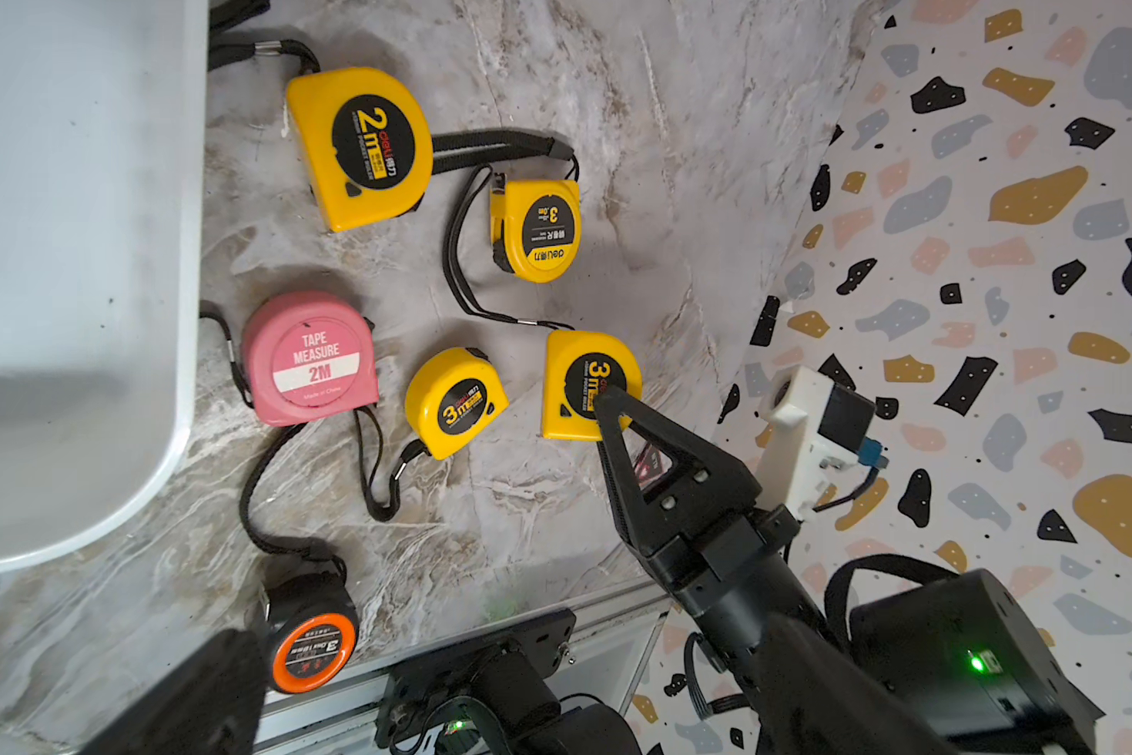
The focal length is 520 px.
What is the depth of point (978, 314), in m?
0.471
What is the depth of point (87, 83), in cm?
17.9
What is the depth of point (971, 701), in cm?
20.4
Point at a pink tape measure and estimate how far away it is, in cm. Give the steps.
Location: (307, 340)
Edges: (245, 368), (372, 343)
Apparent size = √((372 − 245)² + (368 − 343)²) = 129 px
Physical size ≈ 5.7 cm
Depth = focal length × physical size / apparent size = 520 × 5.7 / 129 = 23.0 cm
